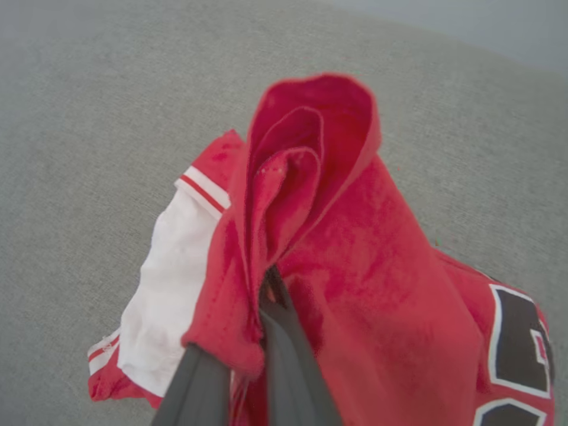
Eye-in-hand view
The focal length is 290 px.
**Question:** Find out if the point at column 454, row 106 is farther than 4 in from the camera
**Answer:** yes

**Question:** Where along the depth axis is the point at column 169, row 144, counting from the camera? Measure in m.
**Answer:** 0.224 m

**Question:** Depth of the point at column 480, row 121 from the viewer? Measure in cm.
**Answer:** 23.7 cm

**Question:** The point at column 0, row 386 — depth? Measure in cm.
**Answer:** 18.1 cm

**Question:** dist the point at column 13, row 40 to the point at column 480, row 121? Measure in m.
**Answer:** 0.484 m

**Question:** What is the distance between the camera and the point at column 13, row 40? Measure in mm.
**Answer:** 295 mm

